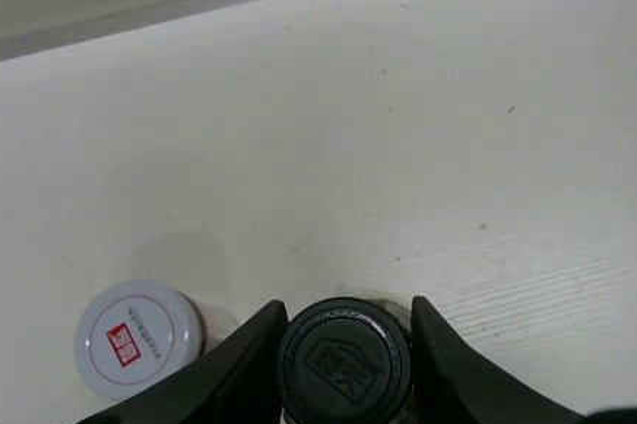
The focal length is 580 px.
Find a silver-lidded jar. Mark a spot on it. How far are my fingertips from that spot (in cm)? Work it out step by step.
Where the fingertips would meet: pixel (348, 312), depth ≈ 14.9 cm
Silver-lidded jar: pixel (139, 339), depth ≈ 28.9 cm
Ahead = object depth − fingertip depth = 28.9 − 14.9 = 14.0 cm
Right of the fingertips ≈ -11.0 cm
Down from the fingertips ≈ 3.2 cm
Total distance = √(ahead² + right² + down²) = √(14.0² + (-11.0)² + 3.2²) = 18.1 cm
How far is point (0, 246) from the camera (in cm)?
41.2
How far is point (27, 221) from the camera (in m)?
0.42
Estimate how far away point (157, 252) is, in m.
0.40
